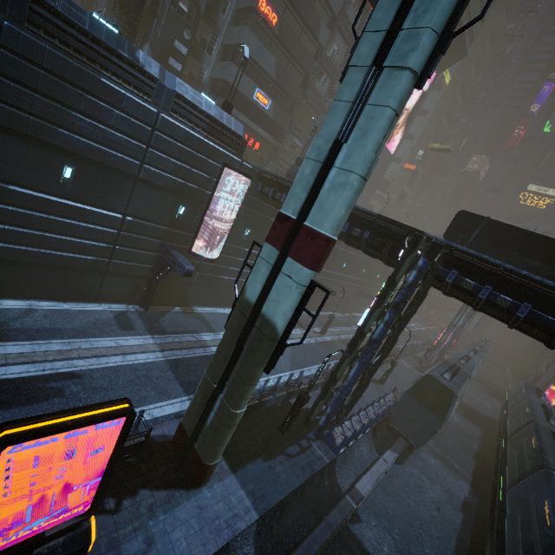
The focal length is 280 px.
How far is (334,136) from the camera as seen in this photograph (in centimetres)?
802

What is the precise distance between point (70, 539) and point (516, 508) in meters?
20.1

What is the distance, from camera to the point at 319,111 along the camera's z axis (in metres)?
35.0

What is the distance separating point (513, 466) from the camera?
18.8 metres

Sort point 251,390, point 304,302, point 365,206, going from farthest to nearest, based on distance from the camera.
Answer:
1. point 365,206
2. point 251,390
3. point 304,302

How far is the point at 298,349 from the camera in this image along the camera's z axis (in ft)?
80.2

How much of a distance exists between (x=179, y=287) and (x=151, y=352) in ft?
21.3

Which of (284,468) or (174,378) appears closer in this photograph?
(284,468)

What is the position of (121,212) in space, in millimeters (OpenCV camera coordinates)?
(-9098, -3776, 16219)

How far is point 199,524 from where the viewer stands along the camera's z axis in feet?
30.2

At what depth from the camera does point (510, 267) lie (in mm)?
10250

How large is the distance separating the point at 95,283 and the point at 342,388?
15742mm

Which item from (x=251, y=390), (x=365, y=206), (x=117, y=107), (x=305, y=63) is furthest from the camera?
(x=365, y=206)

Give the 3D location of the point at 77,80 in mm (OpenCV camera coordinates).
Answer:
(-8728, -8615, 12117)

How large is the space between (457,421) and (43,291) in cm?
3695

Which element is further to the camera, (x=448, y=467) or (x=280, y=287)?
(x=448, y=467)

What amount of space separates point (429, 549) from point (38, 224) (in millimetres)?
24910

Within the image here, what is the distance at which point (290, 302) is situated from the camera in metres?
8.36

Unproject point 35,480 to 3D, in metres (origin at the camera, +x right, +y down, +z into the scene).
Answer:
(-6.90, 5.81, 7.93)

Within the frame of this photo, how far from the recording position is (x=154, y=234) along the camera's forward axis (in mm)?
17688

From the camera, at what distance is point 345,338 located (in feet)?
108

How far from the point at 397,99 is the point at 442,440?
27205mm

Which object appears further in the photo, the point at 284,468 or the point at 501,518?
the point at 501,518
